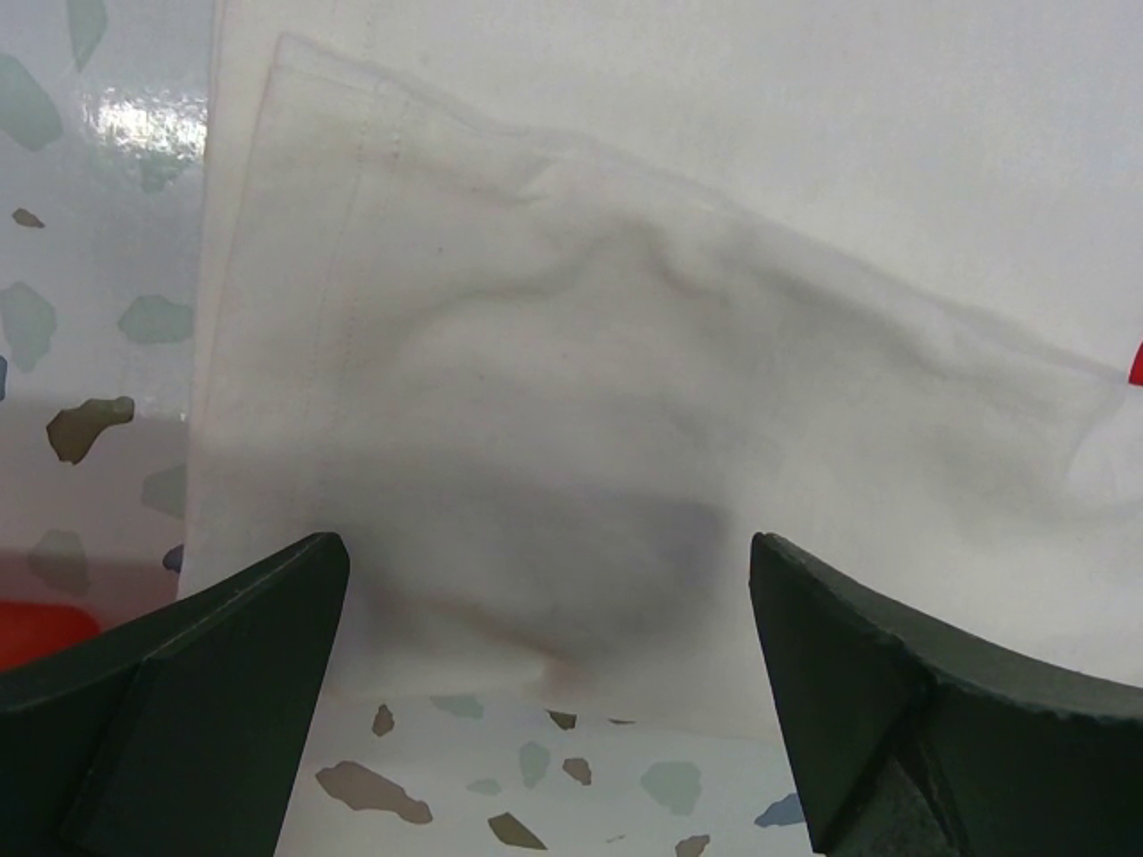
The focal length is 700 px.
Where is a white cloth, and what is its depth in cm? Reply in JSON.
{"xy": [518, 361], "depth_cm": 15.3}
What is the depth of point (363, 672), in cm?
16.5
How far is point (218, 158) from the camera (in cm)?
13.4
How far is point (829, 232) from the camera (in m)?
0.156
